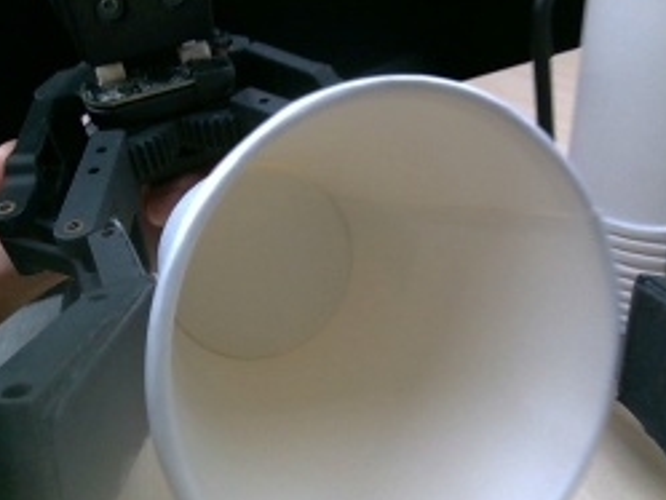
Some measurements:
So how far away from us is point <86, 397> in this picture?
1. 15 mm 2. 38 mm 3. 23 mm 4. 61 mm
4. 61 mm
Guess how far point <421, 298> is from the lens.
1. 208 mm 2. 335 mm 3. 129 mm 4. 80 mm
3. 129 mm
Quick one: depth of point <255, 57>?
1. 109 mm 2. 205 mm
2. 205 mm
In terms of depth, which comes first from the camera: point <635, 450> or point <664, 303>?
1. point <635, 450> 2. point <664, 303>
2. point <664, 303>
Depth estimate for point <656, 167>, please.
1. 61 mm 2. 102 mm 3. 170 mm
3. 170 mm
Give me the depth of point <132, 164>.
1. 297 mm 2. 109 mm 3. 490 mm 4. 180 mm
4. 180 mm
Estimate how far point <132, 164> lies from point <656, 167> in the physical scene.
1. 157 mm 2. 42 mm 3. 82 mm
1. 157 mm
